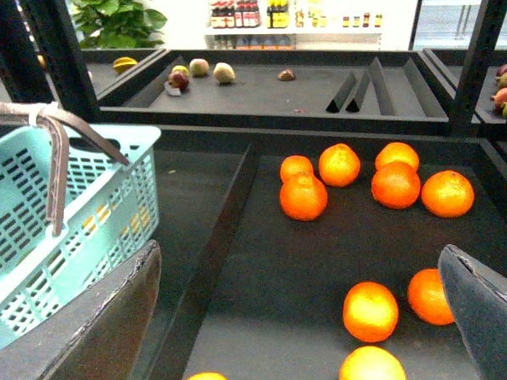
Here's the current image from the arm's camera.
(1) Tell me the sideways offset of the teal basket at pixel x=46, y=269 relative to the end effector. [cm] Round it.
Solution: Left: 25 centimeters
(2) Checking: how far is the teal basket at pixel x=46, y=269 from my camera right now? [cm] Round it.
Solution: 36 centimeters
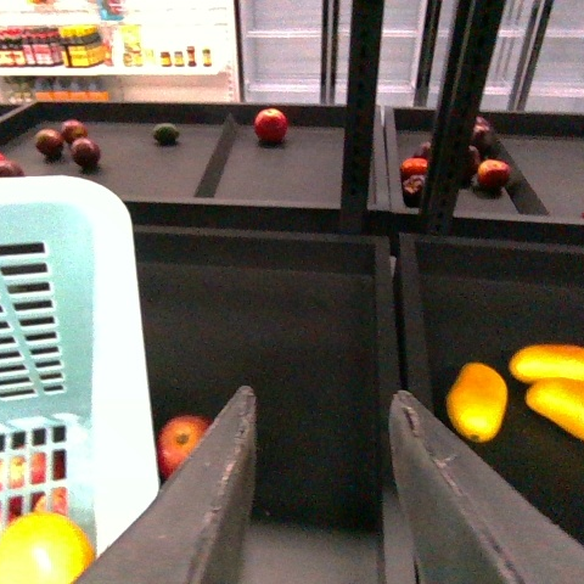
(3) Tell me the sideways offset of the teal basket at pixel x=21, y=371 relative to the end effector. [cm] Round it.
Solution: Left: 19 centimeters
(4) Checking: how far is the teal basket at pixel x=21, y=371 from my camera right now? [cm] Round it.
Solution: 33 centimeters
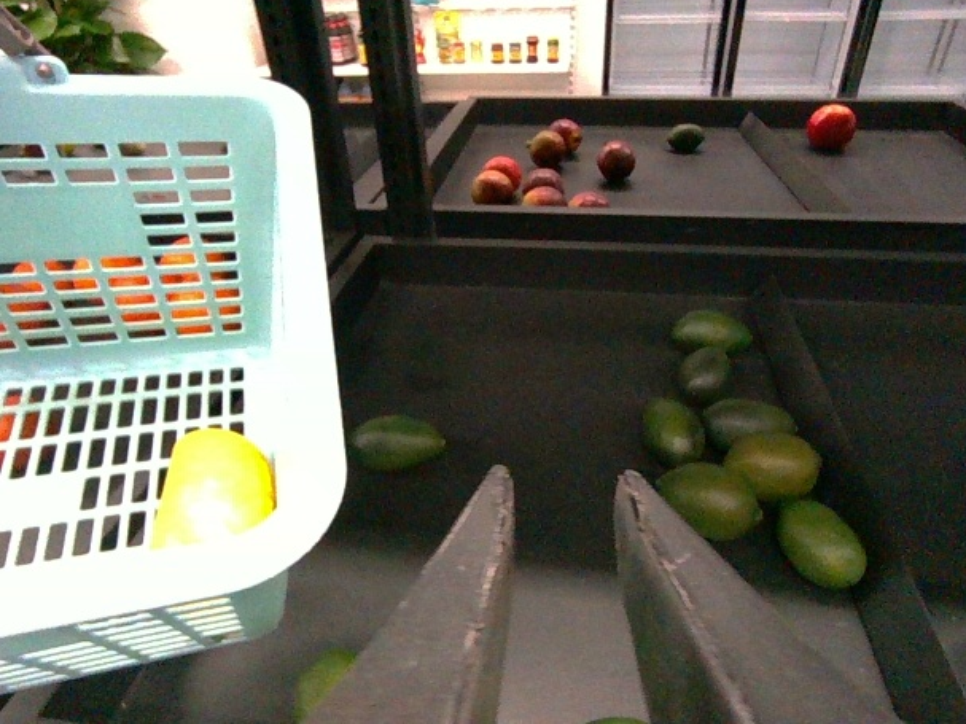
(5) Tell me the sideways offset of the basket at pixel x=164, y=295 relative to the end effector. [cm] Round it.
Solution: Left: 23 centimeters
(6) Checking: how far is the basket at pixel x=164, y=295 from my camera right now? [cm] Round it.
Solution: 40 centimeters
